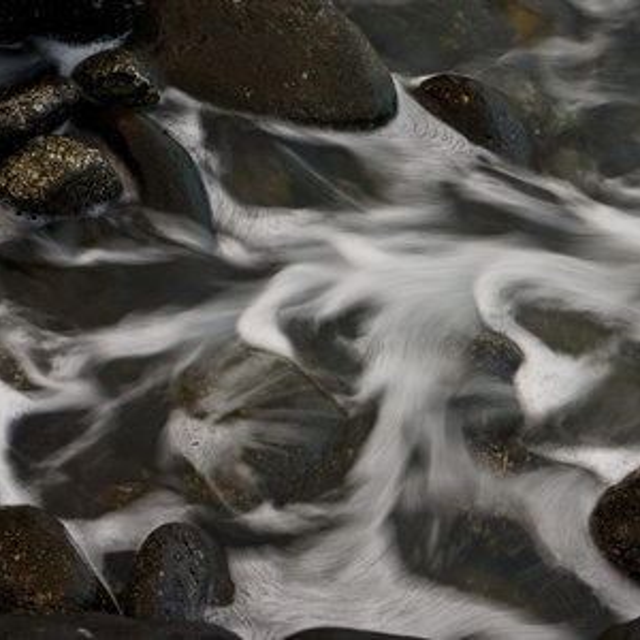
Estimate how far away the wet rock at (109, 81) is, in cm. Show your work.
Opposite edges: (70, 75), (158, 84)
Actual span: about 38.0 cm
Span in pixels = sqrt((158 - 70)^2 + (84 - 75)^2) = 88 px
Focal length: about 1020 px
Depth = focal length * actual span / span in pixels = 1020 * 38.0 / 88 = 440.5 cm
